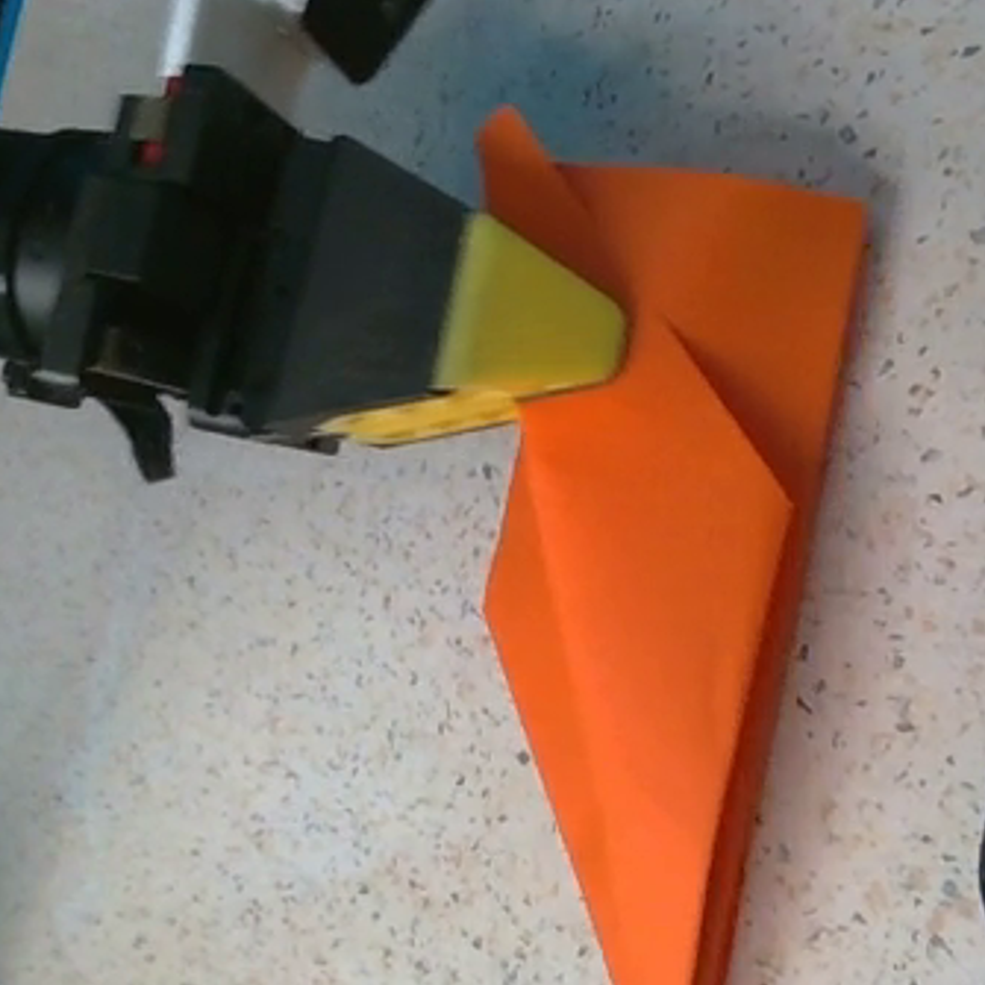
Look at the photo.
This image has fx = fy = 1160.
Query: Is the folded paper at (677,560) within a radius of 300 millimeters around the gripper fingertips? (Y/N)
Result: Y
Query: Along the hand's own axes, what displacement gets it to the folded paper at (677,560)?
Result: right 48 millimeters, down 55 millimeters and forward 119 millimeters
